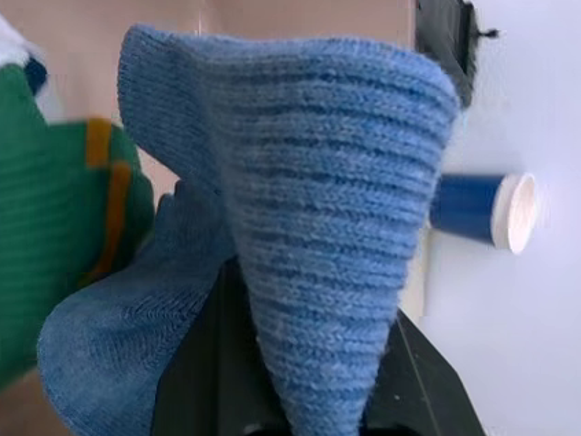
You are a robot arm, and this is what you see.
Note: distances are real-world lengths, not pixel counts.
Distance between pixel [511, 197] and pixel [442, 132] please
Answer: 49.6 cm
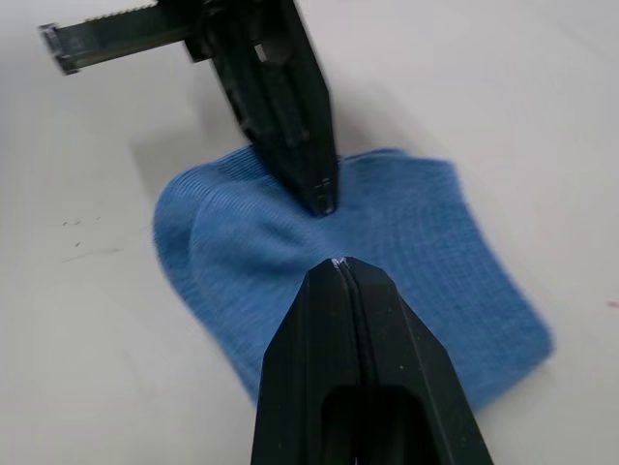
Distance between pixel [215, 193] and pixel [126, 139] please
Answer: 7.5 cm
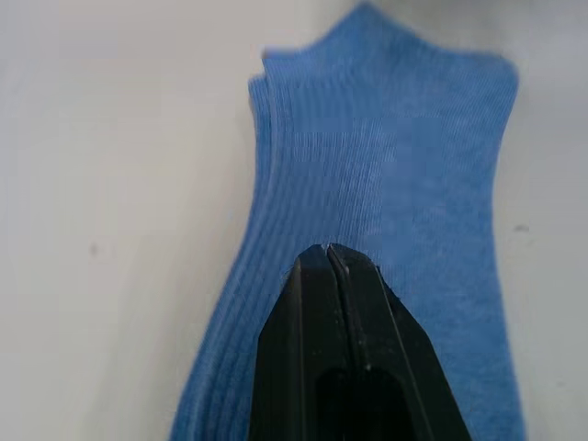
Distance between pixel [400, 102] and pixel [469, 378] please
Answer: 9.8 cm
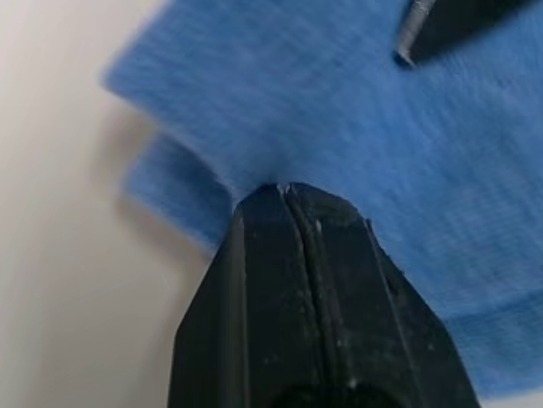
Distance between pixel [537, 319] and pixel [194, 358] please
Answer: 6.3 cm
